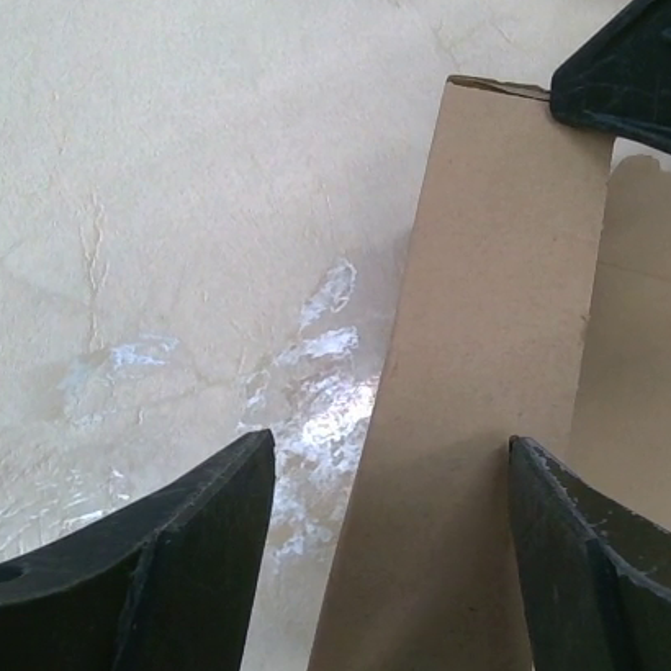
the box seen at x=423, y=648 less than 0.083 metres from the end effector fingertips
Yes.
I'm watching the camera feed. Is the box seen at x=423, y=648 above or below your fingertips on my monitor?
Below.
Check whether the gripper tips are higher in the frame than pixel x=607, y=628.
Yes.
